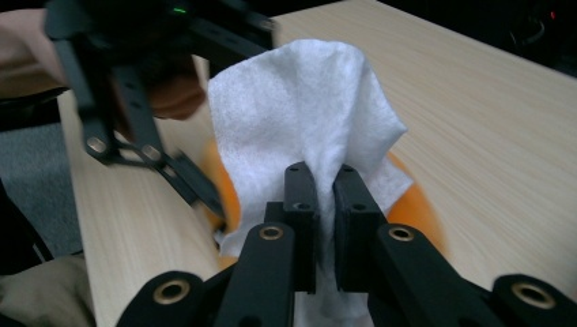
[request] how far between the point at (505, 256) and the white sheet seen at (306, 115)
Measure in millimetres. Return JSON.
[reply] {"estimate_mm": 216}
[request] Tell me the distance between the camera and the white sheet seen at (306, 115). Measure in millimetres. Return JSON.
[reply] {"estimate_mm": 100}
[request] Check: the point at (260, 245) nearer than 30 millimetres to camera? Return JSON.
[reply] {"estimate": false}
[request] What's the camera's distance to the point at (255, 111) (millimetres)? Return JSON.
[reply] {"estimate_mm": 104}
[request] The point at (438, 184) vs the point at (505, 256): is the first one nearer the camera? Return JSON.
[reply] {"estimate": false}
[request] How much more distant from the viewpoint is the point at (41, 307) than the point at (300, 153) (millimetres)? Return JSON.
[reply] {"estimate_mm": 168}
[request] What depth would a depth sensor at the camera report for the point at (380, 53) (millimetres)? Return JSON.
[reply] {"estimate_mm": 455}
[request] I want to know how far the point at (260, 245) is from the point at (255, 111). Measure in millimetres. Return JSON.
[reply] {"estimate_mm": 54}
